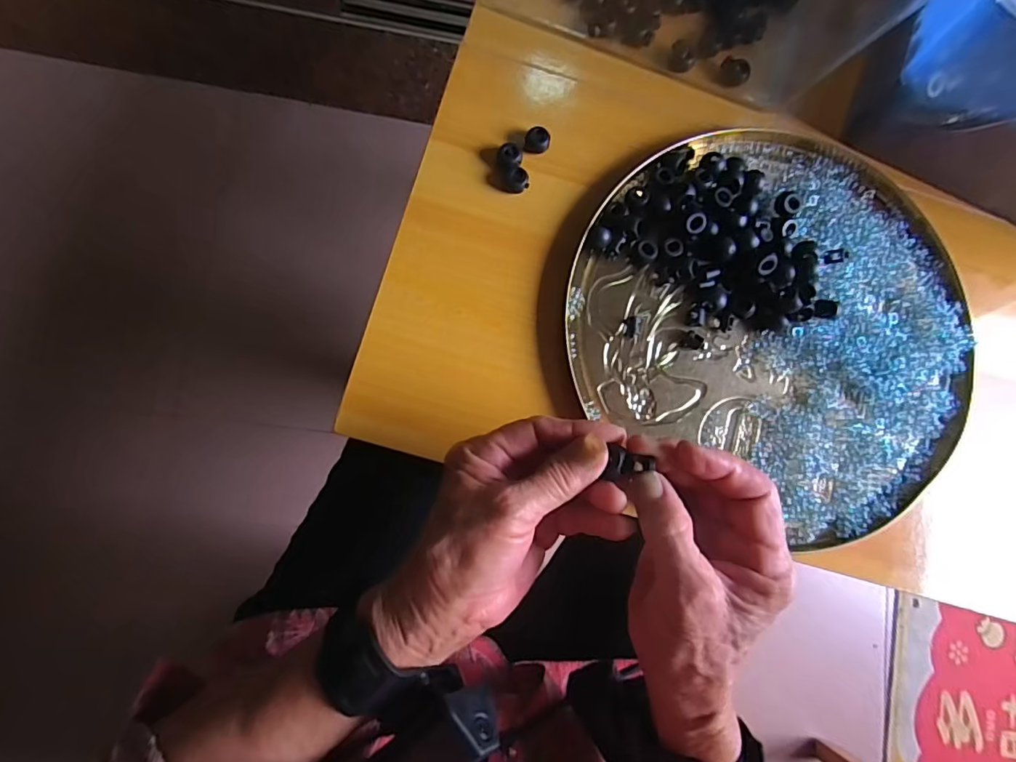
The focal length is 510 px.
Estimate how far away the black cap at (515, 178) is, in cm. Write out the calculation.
Edges: (497, 180), (529, 180)
True span ~ 2.3 cm
Apparent span = 529 - 497 = 32 px
Depth = focal length * true span / apparent span = 510 * 2.3 / 32 = 36.7 cm
